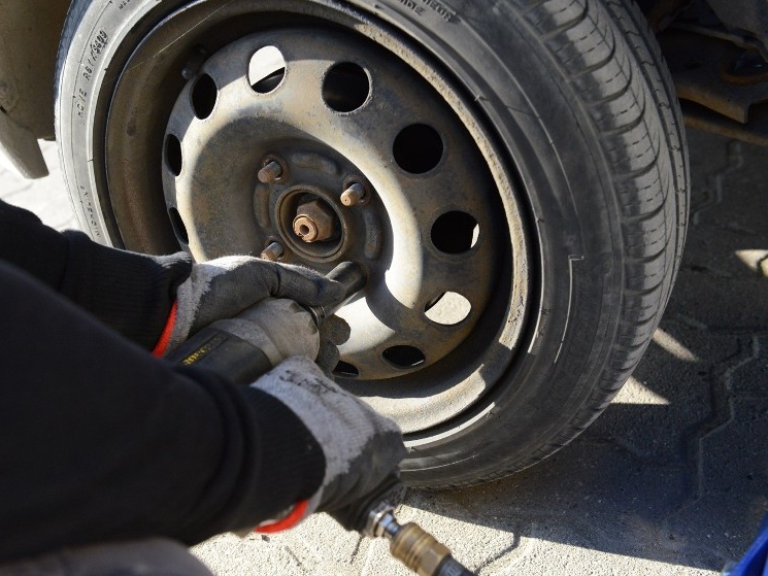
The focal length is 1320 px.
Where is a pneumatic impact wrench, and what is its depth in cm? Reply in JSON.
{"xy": [267, 351], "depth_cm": 89.5}
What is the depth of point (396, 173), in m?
0.934
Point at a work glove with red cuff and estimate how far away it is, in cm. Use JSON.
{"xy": [247, 291], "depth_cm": 95.0}
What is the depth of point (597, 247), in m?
0.865
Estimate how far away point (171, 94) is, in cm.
102.8
